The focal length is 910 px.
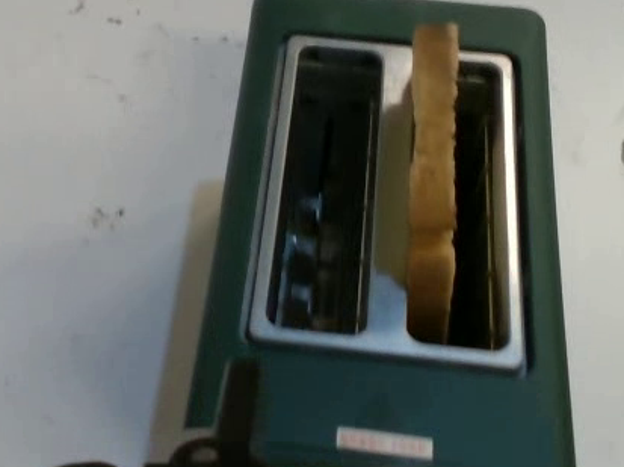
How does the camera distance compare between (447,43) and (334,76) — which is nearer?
(447,43)

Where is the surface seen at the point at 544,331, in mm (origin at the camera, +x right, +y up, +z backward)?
(79, -33, -312)

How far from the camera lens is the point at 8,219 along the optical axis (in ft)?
1.651

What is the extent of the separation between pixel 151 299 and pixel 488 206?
0.670 ft

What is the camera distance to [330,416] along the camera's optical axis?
28.9 centimetres

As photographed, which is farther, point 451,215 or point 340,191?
point 340,191

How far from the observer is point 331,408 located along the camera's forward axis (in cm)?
29.0

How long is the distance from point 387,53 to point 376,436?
162mm

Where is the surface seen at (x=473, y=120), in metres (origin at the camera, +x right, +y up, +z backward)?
(0.068, 0.048, -0.388)

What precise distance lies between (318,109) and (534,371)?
15.9 cm

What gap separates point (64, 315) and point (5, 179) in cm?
9.6

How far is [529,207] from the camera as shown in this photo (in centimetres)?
33.8

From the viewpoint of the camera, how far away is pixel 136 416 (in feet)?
1.472

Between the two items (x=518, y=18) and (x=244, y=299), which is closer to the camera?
(x=244, y=299)

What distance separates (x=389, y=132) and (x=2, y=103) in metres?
0.292

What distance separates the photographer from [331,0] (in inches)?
15.24

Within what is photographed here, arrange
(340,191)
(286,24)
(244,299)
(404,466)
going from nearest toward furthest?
(404,466)
(244,299)
(286,24)
(340,191)

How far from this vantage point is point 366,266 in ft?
1.070

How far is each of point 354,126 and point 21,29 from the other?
27.7 cm

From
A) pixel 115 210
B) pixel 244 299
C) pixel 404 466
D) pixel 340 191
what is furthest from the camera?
pixel 115 210

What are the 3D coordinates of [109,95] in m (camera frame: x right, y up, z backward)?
(-0.124, 0.084, -0.555)

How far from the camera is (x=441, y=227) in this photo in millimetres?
295

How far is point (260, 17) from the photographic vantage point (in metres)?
0.385
